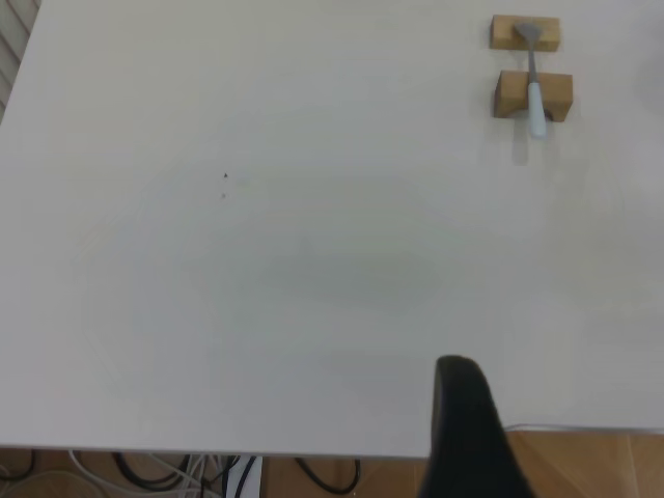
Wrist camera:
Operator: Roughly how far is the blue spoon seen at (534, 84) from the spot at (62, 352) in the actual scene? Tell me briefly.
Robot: 43.9 centimetres
